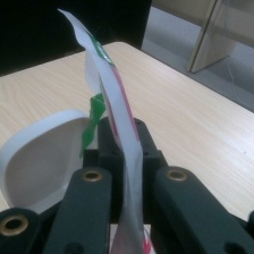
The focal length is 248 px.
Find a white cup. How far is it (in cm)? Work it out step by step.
Pixel: (43, 152)
Edges: (2, 190), (80, 138)
Span in pixels = sqrt((80 - 2)**2 + (190 - 138)**2) = 94 px
Real span ~ 6.0 cm
Depth = focal length * real span / span in pixels = 248 * 6.0 / 94 = 15.8 cm
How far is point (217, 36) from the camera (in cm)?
174.3
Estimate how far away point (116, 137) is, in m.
0.09
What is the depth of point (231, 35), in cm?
156.1
